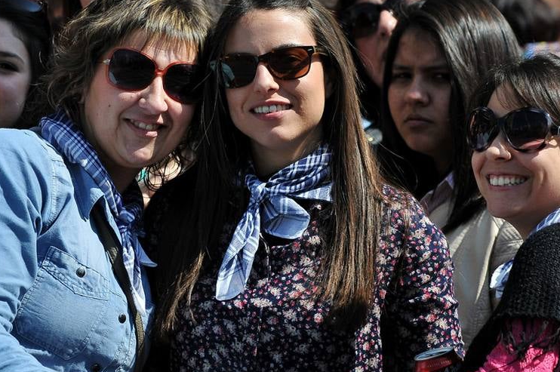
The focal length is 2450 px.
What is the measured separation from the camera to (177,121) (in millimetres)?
6486

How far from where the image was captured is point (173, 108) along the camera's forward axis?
6.44 m

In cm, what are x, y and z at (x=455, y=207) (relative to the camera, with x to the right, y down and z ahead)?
(52, 6, 727)

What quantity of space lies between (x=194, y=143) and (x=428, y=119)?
3.96 ft

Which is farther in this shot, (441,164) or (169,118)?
(441,164)

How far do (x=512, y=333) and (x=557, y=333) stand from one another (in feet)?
0.33

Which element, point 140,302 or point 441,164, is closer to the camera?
point 140,302

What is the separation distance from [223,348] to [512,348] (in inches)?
40.6

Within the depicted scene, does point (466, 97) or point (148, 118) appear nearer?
point (148, 118)

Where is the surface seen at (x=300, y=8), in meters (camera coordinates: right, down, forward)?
(0.05, -0.48, 6.56)

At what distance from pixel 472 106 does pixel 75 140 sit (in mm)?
1148

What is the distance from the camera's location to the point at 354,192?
629cm

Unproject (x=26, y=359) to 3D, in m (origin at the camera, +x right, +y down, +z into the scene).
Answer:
(-0.56, 0.38, 5.38)

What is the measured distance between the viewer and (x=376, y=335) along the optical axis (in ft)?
20.1

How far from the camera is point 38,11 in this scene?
7.70 meters

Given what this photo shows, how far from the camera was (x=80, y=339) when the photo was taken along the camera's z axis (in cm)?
587

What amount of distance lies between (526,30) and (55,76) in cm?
501

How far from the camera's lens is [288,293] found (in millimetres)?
6108

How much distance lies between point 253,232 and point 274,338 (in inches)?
12.1

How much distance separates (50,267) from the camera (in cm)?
590

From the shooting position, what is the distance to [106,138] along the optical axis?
6334 mm
